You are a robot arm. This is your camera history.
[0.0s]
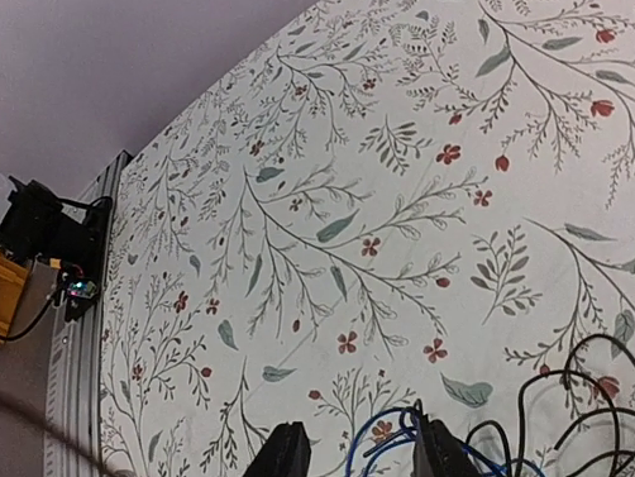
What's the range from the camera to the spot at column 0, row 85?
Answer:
21.3 inches from the camera.
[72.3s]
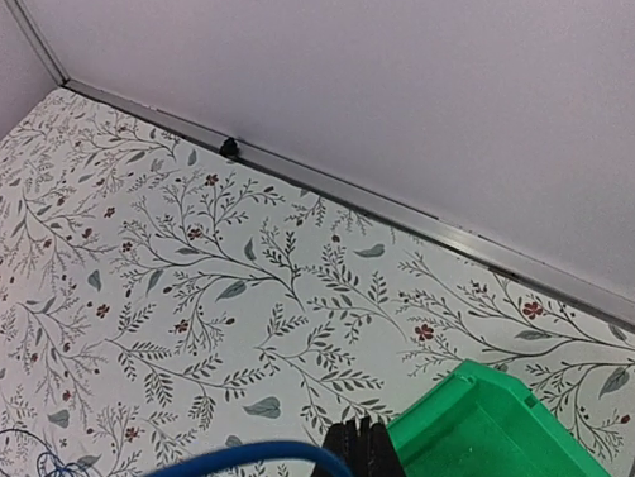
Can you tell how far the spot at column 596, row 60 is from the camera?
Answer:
It's 7.4 inches away.
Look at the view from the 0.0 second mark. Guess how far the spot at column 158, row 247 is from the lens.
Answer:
Roughly 17.0 inches.
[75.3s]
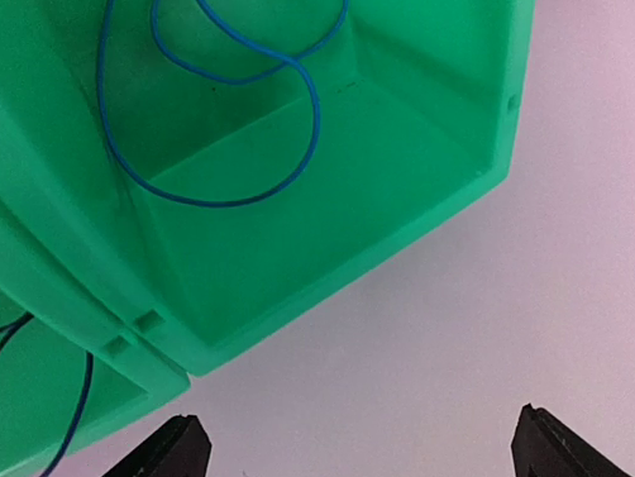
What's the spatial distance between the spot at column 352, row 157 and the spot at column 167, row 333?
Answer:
Estimated: 3.3 inches.
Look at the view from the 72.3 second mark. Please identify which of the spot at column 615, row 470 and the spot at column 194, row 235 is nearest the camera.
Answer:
Going with the spot at column 615, row 470.
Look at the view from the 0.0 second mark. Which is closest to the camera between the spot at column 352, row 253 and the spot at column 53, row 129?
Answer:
Going with the spot at column 352, row 253.
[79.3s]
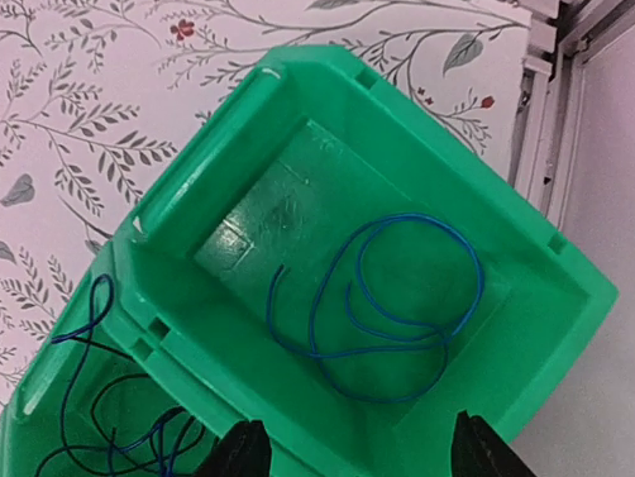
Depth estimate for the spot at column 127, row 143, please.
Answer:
It's 8.8 inches away.
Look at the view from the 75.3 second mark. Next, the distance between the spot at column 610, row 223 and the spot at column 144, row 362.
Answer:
Straight line: 6.7 inches.
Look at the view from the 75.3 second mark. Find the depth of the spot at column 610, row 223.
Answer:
Close to 5.8 inches.
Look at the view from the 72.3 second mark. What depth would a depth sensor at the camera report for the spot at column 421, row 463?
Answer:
About 10.9 inches.
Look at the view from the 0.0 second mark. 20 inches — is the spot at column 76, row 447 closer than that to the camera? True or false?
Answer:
true
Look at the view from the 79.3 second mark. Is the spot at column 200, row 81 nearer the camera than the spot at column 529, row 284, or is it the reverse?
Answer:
The spot at column 529, row 284 is nearer.
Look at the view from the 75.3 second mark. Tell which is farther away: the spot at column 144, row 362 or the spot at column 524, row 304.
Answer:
I'd go with the spot at column 524, row 304.
